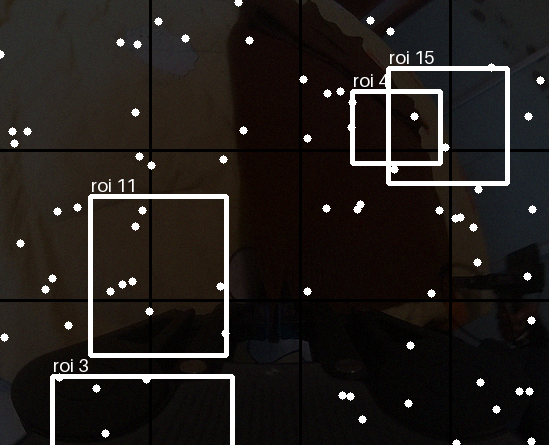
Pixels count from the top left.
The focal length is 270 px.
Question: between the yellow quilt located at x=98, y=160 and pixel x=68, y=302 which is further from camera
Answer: the yellow quilt located at x=98, y=160

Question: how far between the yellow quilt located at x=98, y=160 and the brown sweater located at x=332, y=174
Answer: about 7.4 in

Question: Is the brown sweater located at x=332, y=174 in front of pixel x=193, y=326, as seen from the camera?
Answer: nope

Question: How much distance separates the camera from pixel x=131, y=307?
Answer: about 4.5 in

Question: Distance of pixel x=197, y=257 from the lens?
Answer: about 5.7 in

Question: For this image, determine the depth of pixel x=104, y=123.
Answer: about 5.1 in

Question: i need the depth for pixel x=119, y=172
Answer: about 5.1 in

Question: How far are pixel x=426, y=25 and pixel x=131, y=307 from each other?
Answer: about 73.2 in

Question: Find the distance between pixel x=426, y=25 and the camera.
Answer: about 42.2 in

